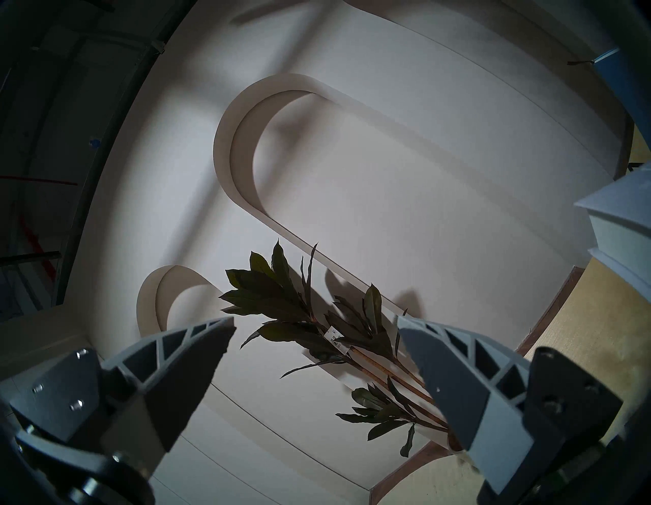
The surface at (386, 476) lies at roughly 1.49 metres from the camera.
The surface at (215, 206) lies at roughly 1.40 metres from the camera.
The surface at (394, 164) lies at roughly 1.35 metres from the camera.
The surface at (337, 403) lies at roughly 1.51 metres from the camera.
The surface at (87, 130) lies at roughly 1.43 metres from the camera.
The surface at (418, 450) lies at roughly 1.42 metres from the camera.
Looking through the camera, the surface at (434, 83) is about 1.10 metres away.
